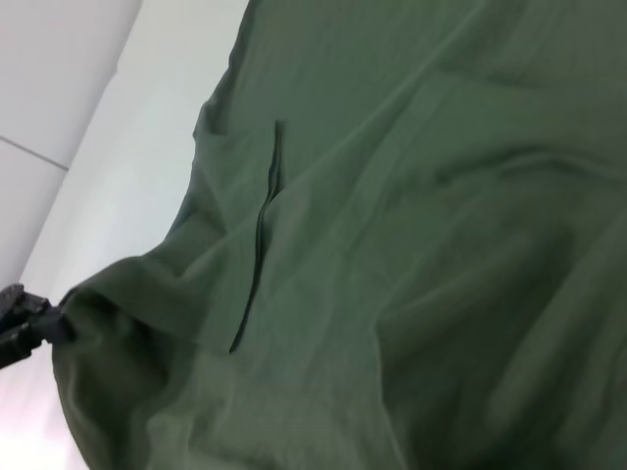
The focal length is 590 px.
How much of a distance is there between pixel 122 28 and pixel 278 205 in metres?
0.680

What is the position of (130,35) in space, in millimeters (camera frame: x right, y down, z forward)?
(-284, -306, 905)

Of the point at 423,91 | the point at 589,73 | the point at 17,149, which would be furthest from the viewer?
the point at 17,149

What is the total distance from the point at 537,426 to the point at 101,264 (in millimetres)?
501

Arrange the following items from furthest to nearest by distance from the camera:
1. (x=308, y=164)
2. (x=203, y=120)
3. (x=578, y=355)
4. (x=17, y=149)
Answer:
(x=17, y=149), (x=203, y=120), (x=308, y=164), (x=578, y=355)

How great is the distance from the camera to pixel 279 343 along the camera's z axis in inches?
13.59

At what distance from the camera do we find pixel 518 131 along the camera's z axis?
27.3 cm

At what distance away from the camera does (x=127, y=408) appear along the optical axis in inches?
16.57

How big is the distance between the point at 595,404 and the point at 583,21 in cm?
17.2

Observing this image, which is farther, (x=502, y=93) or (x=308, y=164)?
(x=308, y=164)

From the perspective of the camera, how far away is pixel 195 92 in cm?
61.2

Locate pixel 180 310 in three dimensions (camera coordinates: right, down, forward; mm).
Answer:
(-99, 52, 427)

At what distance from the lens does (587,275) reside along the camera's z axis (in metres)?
0.222

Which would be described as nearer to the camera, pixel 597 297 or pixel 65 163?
pixel 597 297

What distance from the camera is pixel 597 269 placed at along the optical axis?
22.1 cm

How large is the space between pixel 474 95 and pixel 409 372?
0.144 meters

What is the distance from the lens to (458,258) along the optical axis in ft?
0.881

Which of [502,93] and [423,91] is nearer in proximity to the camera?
[502,93]

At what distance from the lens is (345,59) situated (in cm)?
41.7

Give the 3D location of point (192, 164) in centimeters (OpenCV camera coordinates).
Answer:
(-10.8, -6.2, 50.7)

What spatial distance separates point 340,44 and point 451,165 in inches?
6.99

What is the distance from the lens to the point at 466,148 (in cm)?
29.2

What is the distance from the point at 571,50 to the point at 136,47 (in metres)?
0.718
